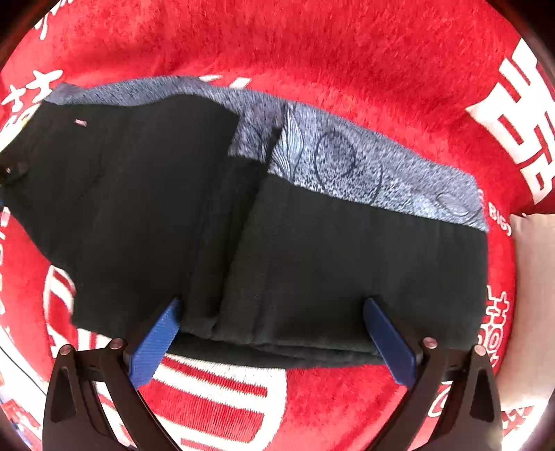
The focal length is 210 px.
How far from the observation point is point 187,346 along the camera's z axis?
106mm

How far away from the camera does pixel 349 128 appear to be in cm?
12.8

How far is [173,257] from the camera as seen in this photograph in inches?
4.31

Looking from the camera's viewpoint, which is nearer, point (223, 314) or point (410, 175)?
point (223, 314)

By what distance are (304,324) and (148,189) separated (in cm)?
12.2

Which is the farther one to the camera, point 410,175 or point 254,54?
point 254,54

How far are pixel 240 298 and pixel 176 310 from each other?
3.4cm

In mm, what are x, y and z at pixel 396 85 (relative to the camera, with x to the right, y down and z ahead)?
(134, -163, 159)

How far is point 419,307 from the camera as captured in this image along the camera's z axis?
0.103m

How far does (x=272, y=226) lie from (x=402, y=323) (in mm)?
79

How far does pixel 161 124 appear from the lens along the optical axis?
0.129 metres

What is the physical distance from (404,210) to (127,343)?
165 millimetres

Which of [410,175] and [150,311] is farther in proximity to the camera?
[410,175]

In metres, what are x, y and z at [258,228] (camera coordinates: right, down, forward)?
(-0.007, -0.004, 0.109)

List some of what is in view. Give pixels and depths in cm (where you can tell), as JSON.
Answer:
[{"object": "red blanket", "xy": [312, 52]}, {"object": "beige cushion", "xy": [534, 278]}, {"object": "blue-grey patterned waistband", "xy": [364, 173], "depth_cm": 11.8}, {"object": "black pants", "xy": [271, 239], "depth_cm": 10.9}]

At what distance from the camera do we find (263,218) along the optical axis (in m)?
0.110

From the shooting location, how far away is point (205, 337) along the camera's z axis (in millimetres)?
101

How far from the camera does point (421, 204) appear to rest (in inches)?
4.63
